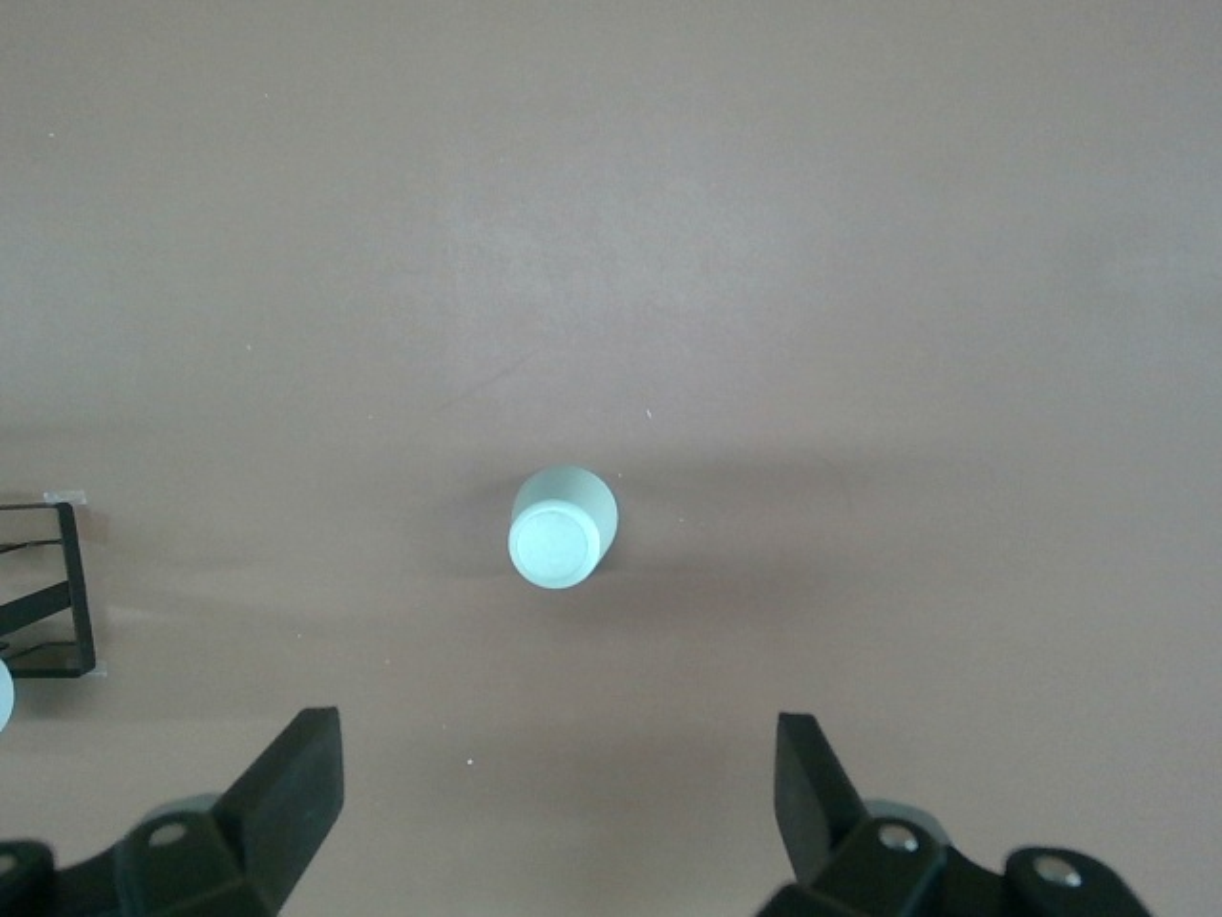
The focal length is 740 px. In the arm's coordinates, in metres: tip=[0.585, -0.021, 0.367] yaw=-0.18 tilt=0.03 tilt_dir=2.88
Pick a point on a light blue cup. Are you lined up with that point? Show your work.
Light blue cup: at (566, 514)
Going straight down, the gripper lands at: (609, 488)
Gap right in the picture ~ -0.025 m
Gap up in the picture ~ -0.004 m
Picture right, in the arm's axes = (cos(yaw), sin(yaw)) = (cos(-0.18), sin(-0.18)) = (0.984, -0.179)
Picture up, in the arm's axes = (-sin(yaw), cos(yaw)) = (0.179, 0.984)
Move = gap right * picture right + gap up * picture up = -0.025 * (0.984, -0.179) + (-0.004) * (0.179, 0.984) = (-0.025, 0.001) m
Goal = tip + move = (0.585, -0.021) + (-0.025, 0.001) = (0.560, -0.020) m
Distance to move = sqrt((-0.025)**2 + 0.001**2) = 0.025 m
Lined up (within 0.02 m)? 0.025 >= 0.02, so no
